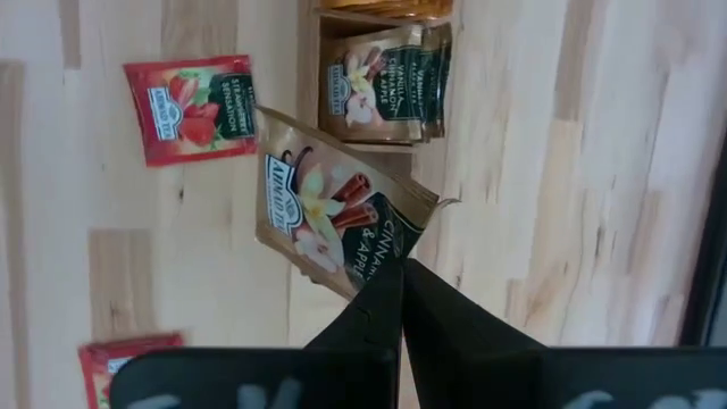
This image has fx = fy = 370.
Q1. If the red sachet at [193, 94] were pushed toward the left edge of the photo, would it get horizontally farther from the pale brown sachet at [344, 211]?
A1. yes

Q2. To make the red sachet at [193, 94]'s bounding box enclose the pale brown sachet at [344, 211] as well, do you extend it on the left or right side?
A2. right

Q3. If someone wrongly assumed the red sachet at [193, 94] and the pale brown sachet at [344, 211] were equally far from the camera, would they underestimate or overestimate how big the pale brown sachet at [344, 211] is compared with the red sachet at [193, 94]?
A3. overestimate

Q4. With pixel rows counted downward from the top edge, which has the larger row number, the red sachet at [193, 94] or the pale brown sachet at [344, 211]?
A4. the pale brown sachet

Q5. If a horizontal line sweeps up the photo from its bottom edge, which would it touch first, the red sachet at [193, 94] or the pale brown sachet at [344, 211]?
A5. the pale brown sachet

